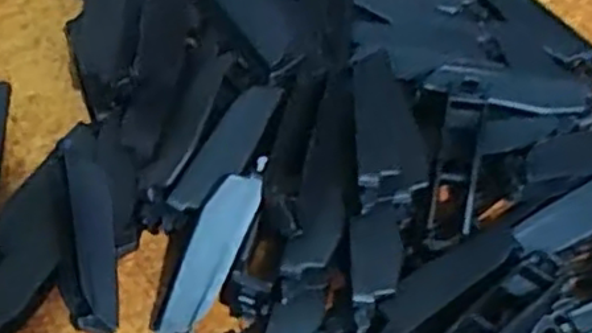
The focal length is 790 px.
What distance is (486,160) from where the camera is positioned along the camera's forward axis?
12.92 inches

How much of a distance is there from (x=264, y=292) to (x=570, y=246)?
0.121 m

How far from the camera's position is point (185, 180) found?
0.965ft

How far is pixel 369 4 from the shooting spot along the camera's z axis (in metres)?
0.390

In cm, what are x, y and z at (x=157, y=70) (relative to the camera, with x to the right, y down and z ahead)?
(-5.8, -3.9, 32.8)

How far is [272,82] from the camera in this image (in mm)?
322

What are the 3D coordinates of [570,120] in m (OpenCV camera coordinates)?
(0.110, -0.017, 0.340)

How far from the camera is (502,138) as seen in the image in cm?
32.9

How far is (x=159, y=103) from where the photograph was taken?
0.318 meters

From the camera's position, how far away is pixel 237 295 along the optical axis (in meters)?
0.286

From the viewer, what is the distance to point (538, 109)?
13.27 inches

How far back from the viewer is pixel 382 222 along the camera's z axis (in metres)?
0.294

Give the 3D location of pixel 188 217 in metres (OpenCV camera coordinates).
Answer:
(-0.041, 0.019, 0.292)

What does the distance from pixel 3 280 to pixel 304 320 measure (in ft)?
0.371
